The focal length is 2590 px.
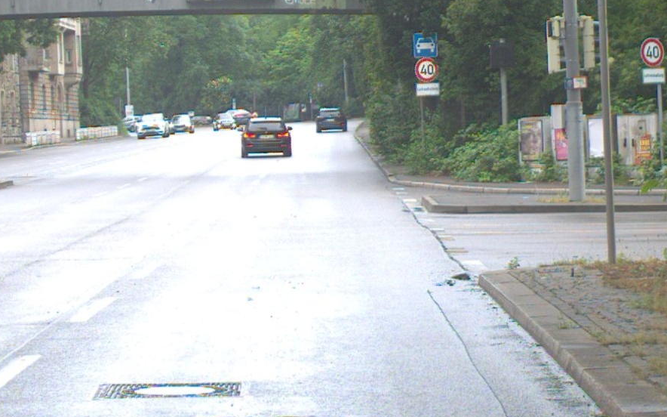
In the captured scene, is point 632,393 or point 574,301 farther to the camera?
point 574,301

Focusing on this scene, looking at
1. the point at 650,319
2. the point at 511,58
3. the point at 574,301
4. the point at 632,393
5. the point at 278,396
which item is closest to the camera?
the point at 632,393

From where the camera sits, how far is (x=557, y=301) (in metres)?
19.9

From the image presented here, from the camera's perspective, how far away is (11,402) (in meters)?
14.3

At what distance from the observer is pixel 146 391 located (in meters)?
14.7

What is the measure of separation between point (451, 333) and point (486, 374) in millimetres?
3092

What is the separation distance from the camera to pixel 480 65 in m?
62.5

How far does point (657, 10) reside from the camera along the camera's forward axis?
2492 inches

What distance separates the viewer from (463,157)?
202ft

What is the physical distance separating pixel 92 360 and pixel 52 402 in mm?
2405

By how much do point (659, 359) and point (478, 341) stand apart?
2890mm

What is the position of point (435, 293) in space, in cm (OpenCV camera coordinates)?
(88, 73, 2236)

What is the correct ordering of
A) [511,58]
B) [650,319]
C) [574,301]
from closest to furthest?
1. [650,319]
2. [574,301]
3. [511,58]

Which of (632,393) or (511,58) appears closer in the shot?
(632,393)

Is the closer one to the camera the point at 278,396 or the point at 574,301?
the point at 278,396

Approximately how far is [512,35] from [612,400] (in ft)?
161

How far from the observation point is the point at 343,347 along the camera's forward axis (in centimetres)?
1741

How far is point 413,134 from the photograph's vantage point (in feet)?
230

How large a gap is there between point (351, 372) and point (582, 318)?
262 cm

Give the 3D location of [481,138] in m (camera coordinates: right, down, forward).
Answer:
(3.56, -1.67, 62.39)

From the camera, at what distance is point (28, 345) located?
721 inches

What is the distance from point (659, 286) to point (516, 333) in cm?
319

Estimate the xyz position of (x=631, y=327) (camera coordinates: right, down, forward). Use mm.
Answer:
(1979, 782, 17219)
